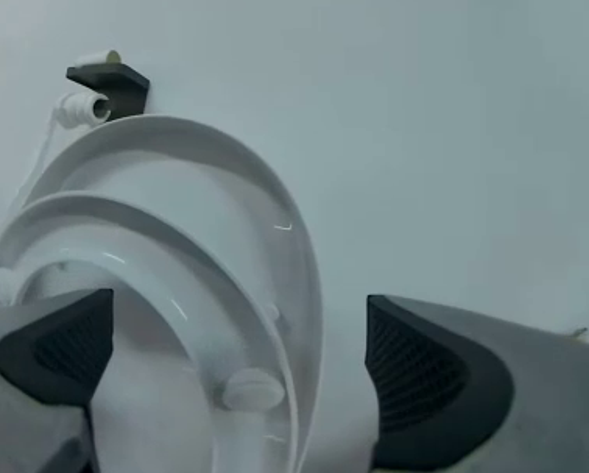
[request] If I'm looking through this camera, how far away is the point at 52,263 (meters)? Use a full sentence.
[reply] Looking through the camera, the point at 52,263 is about 0.126m away.
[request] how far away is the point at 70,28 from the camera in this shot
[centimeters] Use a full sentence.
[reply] Looking through the camera, the point at 70,28 is about 28.9cm away.
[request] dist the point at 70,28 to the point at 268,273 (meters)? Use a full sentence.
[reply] Between the point at 70,28 and the point at 268,273, the distance is 0.813m.
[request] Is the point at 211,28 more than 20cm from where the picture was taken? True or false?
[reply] true
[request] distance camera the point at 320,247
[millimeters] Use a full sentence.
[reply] The distance between the lens and the point at 320,247 is 409mm.
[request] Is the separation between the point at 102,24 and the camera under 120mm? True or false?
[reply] false
